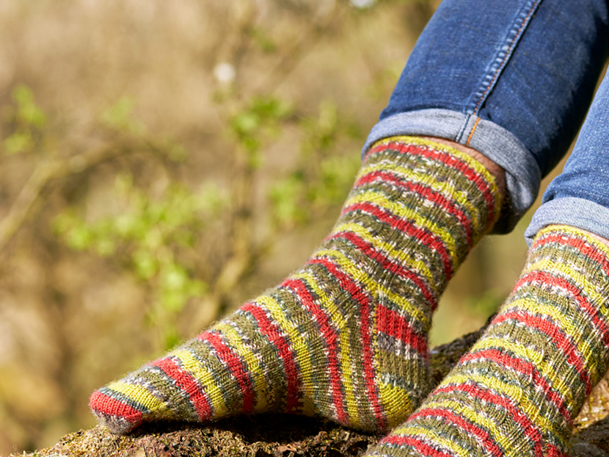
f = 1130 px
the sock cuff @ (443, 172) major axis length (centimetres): 9.8
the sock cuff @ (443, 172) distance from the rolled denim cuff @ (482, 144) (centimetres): 3.4
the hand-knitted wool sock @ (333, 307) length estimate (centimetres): 32.2
